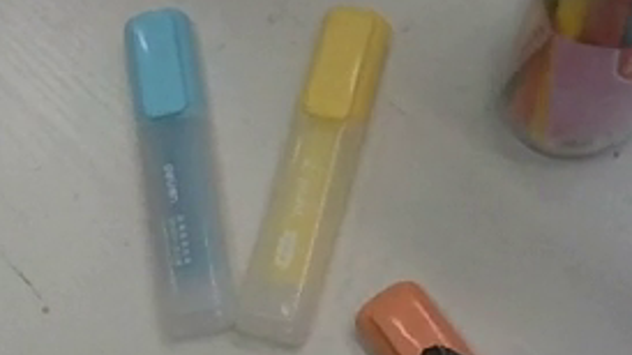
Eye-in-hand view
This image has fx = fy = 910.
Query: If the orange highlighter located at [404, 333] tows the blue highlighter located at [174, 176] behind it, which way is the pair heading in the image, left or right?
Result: right
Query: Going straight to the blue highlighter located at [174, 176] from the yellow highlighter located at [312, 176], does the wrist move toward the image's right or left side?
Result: left
